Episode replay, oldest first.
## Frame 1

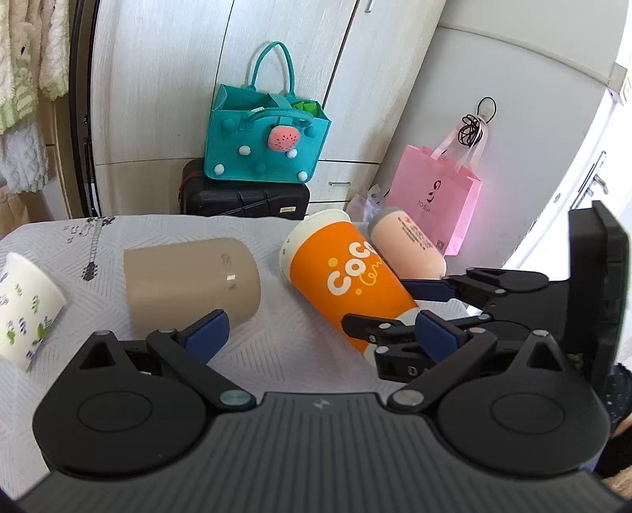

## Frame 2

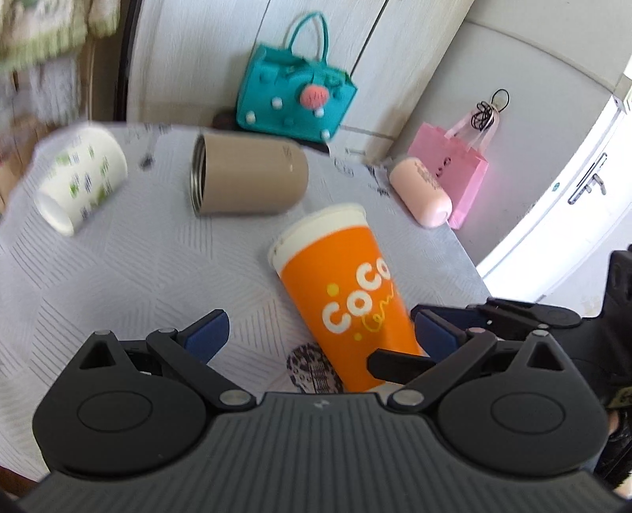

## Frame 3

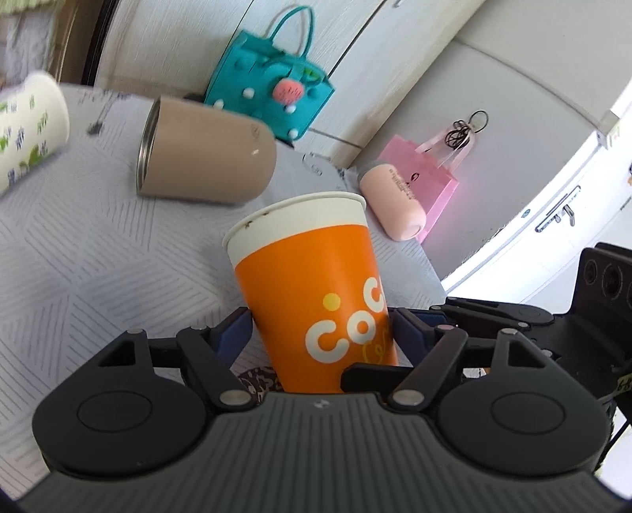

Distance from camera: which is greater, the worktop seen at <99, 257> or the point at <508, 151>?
point at <508, 151>

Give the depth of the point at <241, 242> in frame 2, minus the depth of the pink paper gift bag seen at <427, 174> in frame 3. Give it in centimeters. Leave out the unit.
-58.9

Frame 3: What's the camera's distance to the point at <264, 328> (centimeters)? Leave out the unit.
14.6

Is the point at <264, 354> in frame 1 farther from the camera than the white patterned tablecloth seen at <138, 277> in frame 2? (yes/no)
yes

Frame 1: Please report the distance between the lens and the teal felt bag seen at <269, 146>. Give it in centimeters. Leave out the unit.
63.5

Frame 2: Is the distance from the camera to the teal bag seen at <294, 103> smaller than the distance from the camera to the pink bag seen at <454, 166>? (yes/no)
yes

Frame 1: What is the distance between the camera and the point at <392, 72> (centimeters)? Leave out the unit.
86.4

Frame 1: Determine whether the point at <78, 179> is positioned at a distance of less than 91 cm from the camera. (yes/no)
yes

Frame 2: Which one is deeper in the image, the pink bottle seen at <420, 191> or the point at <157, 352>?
pink bottle seen at <420, 191>

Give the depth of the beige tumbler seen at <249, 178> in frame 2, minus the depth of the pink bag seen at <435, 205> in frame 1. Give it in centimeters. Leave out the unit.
-59.8

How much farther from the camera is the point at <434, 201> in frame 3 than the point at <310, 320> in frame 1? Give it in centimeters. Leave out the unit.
52.9

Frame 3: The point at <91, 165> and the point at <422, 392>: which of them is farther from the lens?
point at <91, 165>

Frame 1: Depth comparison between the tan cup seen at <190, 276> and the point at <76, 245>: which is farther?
point at <76, 245>

